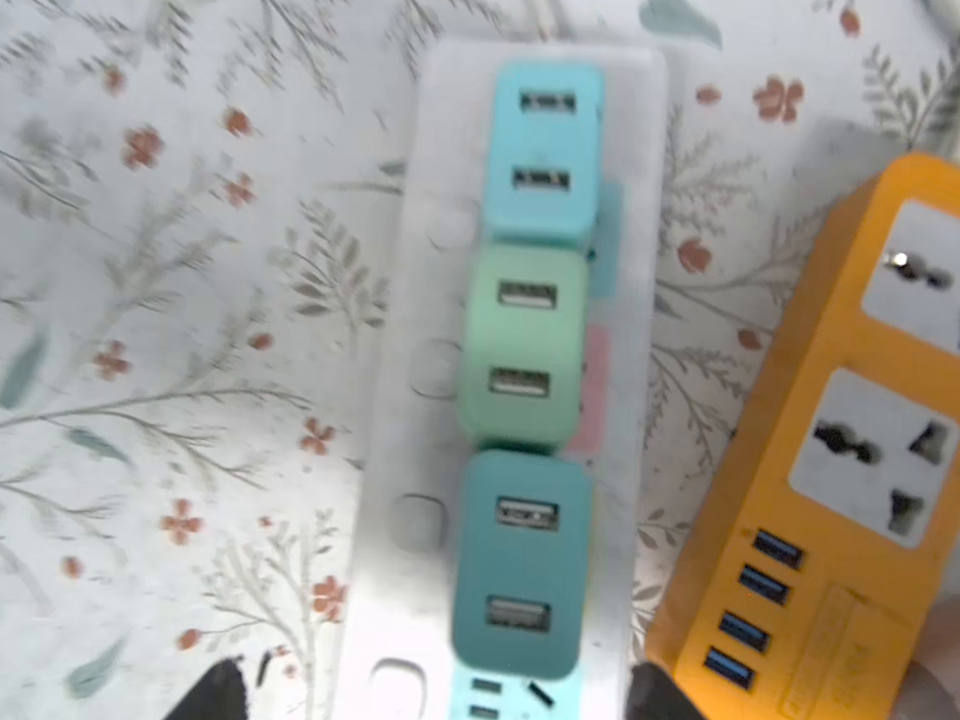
Would the orange power strip near 869,440 appear on the right or left if this photo were shown unmirrored?
[1] left
[2] right
[2] right
On the horizontal interval spanning the centers of the white power strip near 381,648 and the orange power strip near 869,440, which end, left or right, is the white power strip near 381,648 at?
[1] left
[2] right
[1] left
